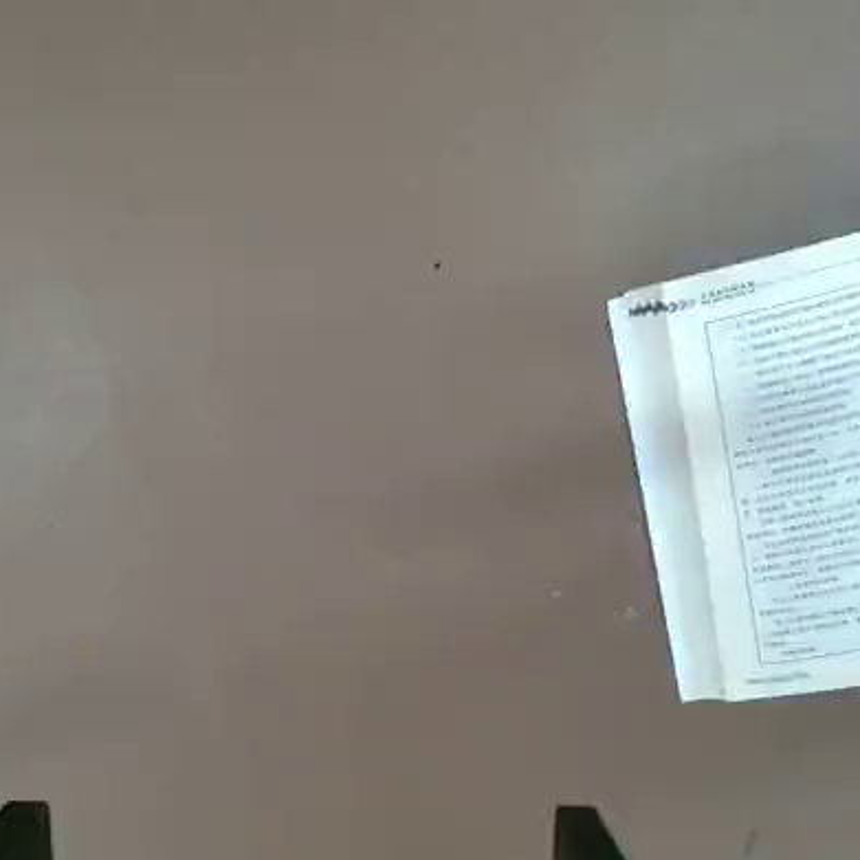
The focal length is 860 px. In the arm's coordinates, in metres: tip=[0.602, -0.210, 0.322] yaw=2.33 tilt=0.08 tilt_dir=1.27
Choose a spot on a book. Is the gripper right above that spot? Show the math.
Book: at (841, 401)
Spot straight below the gripper: (325, 516)
Gap right in the image ≈ 0.264 m
Gap up in the image ≈ 0.064 m
Image right, in the arm's axes = (cos(yaw), sin(yaw)) = (cos(2.33), sin(2.33)) = (-0.688, 0.725)
Image up, in the arm's axes = (-sin(yaw), cos(yaw)) = (-0.725, -0.688)
Move = gap right × image right + gap up × image up = 0.264 × (-0.688, 0.725) + 0.064 × (-0.725, -0.688) = (-0.228, 0.147) m
Goal = tip + move = (0.602, -0.210) + (-0.228, 0.147) = (0.374, -0.063) m
Distance to move = √((-0.228)² + 0.147²) = 0.271 m
Lined up (within 0.02 m)? 0.271 ≥ 0.02, so no
